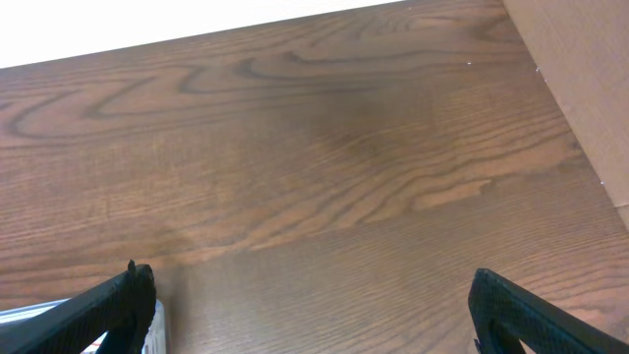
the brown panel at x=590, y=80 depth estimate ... 44 cm
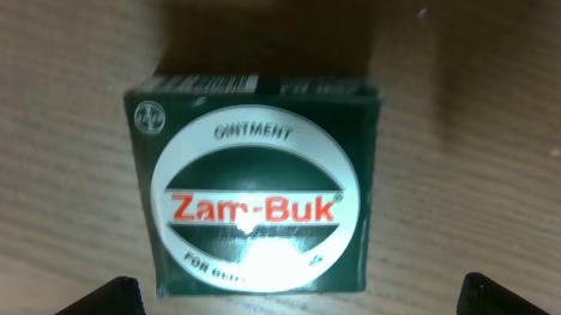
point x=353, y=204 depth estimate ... 10 cm
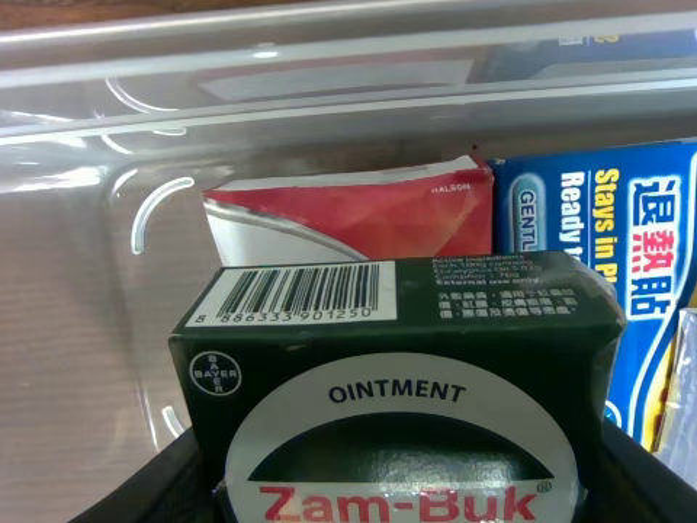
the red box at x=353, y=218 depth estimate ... 11 cm
